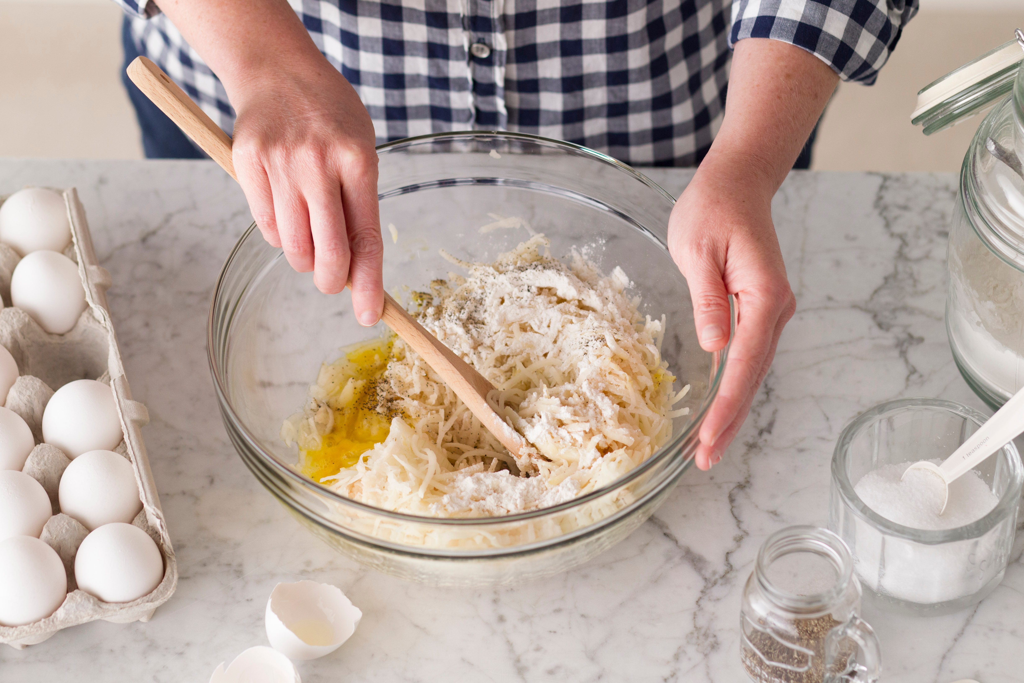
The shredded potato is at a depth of 0.646 m.
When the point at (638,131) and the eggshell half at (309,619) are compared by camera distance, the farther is the point at (638,131).
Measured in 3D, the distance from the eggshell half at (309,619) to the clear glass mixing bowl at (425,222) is 0.236 m.
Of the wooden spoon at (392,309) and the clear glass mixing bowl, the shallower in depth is the wooden spoon.
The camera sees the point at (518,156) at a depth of 0.696 m.
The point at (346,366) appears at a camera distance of 0.680 m.
